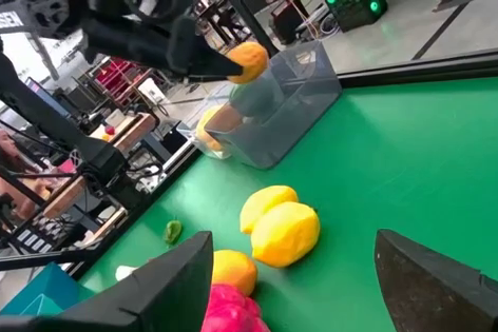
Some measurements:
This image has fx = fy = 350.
> A rangefinder aimed at the orange at <247, 54> accidentally measured the yellow lemon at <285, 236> instead. Is the resulting reading for the orange at <247, 54> too low or too high?
A) too low
B) too high
A) too low
> For an observer way out past the yellow lemon and the orange at <247, 54>, facing the camera, which would be the background object, the orange at <247, 54> or the yellow lemon?
A) the yellow lemon
B) the orange
A) the yellow lemon
